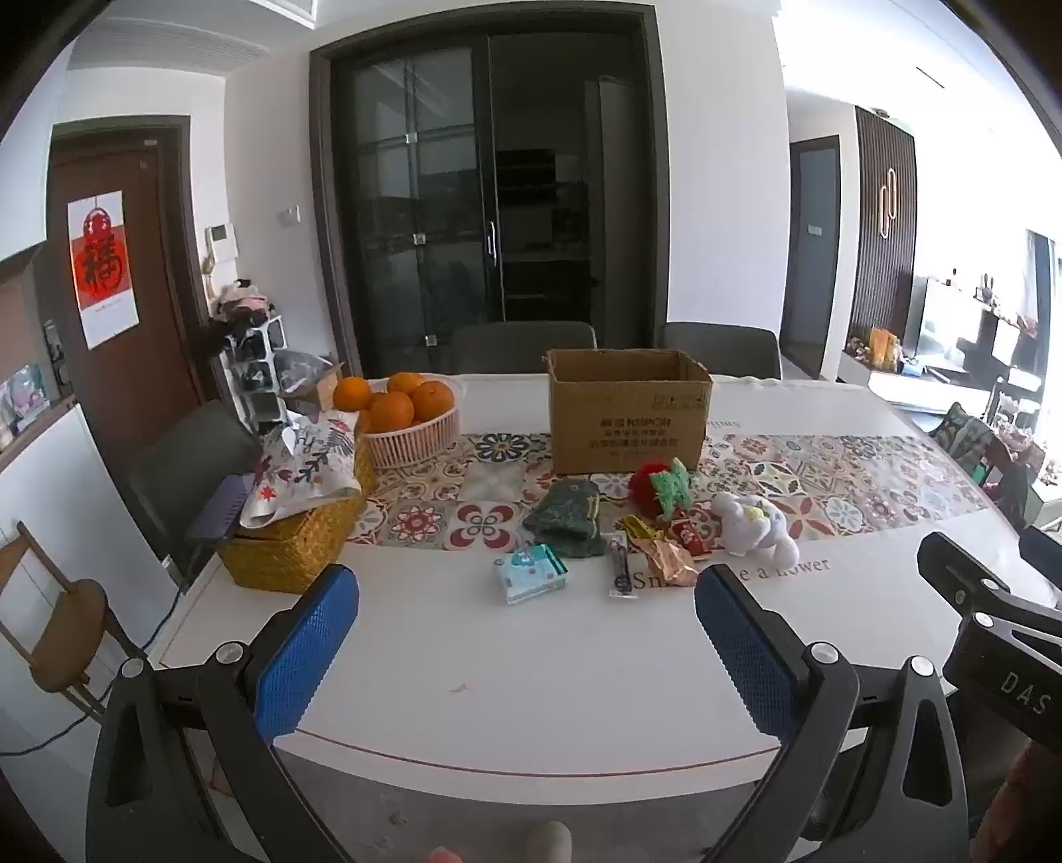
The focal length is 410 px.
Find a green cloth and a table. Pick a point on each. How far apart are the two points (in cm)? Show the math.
Green cloth: at (565, 515), depth ~ 48.7 cm
Table: at (598, 678), depth ~ 33.9 cm
Offset across the image ~ 13.8 cm
Depth offset = 48.7 - 33.9 = 14.8 cm
Total distance = sqrt(offset across the image**2 + depth offset**2) = sqrt(13.8**2 + 14.8**2) = 20.2 cm
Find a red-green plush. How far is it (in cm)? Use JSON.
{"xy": [664, 488], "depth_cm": 49.2}
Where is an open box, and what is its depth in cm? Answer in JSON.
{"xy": [628, 412], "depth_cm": 55.7}
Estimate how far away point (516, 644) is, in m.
0.377
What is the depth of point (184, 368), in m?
1.464
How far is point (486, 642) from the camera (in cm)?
38.0
